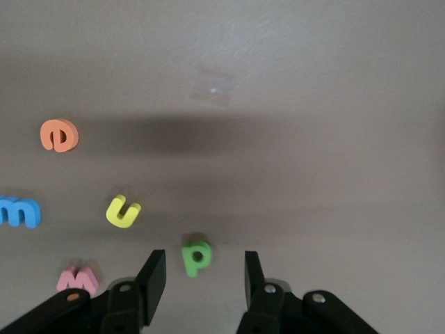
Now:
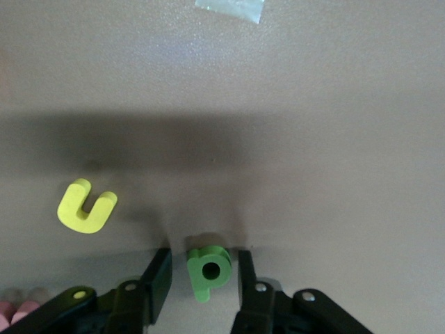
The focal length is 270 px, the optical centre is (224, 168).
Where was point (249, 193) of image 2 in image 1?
[223, 208]
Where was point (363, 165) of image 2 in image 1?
[300, 194]
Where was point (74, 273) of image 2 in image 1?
[113, 252]
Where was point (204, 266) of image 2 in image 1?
[192, 253]
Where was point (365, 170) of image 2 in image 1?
[301, 197]
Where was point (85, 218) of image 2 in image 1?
[121, 218]
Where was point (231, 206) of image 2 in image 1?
[212, 216]
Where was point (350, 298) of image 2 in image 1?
[296, 284]
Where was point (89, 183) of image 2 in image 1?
[124, 197]
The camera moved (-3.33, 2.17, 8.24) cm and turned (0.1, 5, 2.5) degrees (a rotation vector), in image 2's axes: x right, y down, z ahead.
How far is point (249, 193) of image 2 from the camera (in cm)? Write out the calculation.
Same point in image 1: (223, 208)
Lens distortion: small
Corrected for the turn = (223, 208) rotated by (-0.1, -5, -2.5) degrees = (201, 209)
Disparity in x = 201 - 249 = -48 px
Pixels from centre = 201 - 224 = -23 px
Depth = (focal length * move right - pixels from centre * move ahead) / disparity = (270 * (-3.33) - (-23) * 8.24) / (-48) = (-899.1 - (-189.52)) / (-48) = -709.58 / (-48) = 14.8 cm
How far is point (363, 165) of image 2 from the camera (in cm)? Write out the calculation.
Same point in image 1: (300, 194)
Lens distortion: small
Corrected for the turn = (300, 194) rotated by (-0.1, -5, -2.5) degrees = (276, 191)
Disparity in x = 276 - 363 = -87 px
Pixels from centre = 276 - 224 = 52 px
Depth = (focal length * move right - pixels from centre * move ahead) / disparity = (270 * (-3.33) - 52 * 8.24) / (-87) = (-899.1 - 428.48) / (-87) = -1327.58 / (-87) = 15.3 cm
